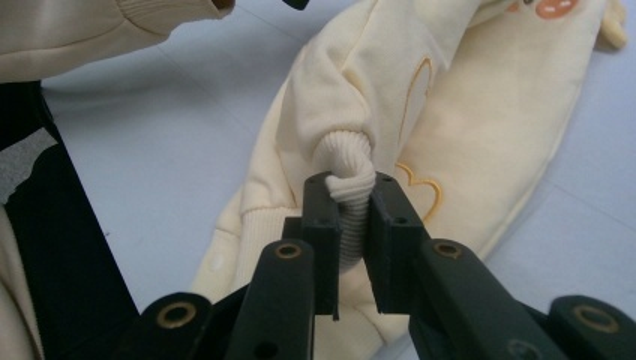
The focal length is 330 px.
Roughly how far is point (152,164) from the ribbed cuff at (345,170) in the actual scene?
7.0 inches
Please tell me the depth of point (206,323) as seen from the camera.
2.2 inches
In the actual world, point (206,323) is how far from point (575,144)?
8.5 inches
